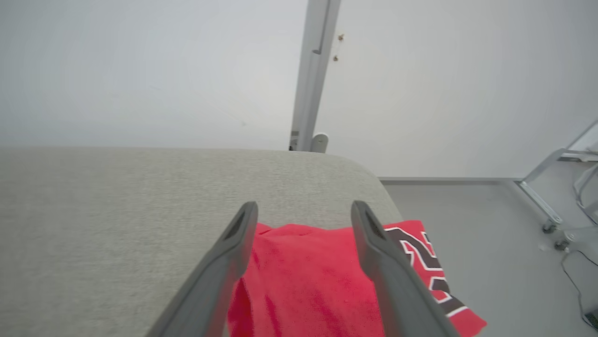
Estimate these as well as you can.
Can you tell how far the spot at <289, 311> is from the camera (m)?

0.165 meters or so.

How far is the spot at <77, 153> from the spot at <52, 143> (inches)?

Roughly 7.7 inches in a straight line.

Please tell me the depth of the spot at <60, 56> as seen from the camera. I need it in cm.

Approximately 33.5 centimeters.

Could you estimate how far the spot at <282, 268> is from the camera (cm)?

It's about 18.4 centimeters away.

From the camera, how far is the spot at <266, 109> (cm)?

Depth: 48.3 centimeters.

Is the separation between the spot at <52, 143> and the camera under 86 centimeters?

yes

